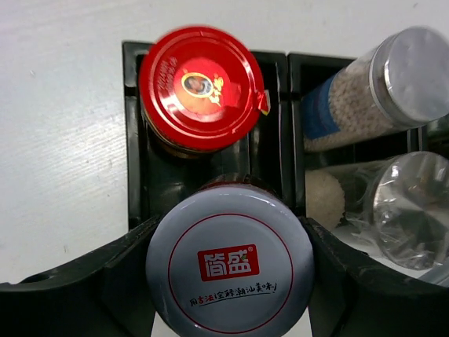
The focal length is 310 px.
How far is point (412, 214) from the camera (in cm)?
17.0
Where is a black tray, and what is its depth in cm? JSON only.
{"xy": [162, 180], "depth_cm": 28.5}
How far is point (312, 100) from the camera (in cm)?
24.7
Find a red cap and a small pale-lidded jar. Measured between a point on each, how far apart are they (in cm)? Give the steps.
Red cap: pixel (205, 97), depth ≈ 15.5 cm
Small pale-lidded jar: pixel (403, 86), depth ≈ 17.3 cm
Difference across the image ≈ 11.1 cm
Depth difference = 17.3 - 15.5 = 1.8 cm
Straight-line distance = √(difference across the image² + depth difference²) = √(11.1² + 1.8²) = 11.2 cm
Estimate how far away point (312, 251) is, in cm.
10.7
